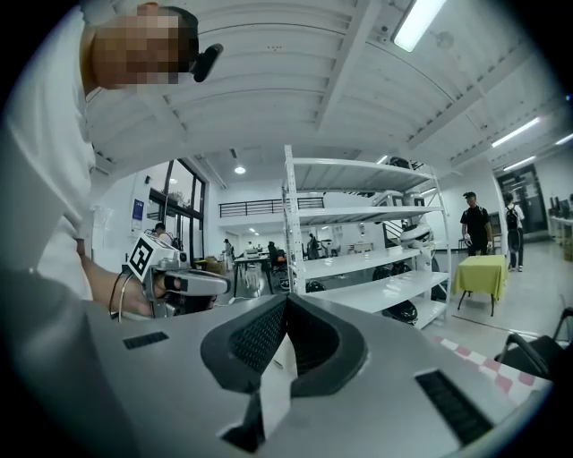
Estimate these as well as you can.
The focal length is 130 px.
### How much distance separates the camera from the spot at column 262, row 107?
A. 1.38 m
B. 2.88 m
A.

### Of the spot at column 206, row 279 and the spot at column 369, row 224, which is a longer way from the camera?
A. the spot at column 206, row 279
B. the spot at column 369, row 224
B.

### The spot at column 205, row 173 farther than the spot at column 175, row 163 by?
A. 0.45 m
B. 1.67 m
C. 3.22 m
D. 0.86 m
B.

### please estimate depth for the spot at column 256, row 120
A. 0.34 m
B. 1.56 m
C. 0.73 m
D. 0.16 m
B.

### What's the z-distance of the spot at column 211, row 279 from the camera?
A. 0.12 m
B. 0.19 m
B.

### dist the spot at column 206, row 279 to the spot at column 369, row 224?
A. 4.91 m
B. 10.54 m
A.

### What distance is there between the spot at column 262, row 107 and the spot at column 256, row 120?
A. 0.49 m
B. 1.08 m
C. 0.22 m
C.

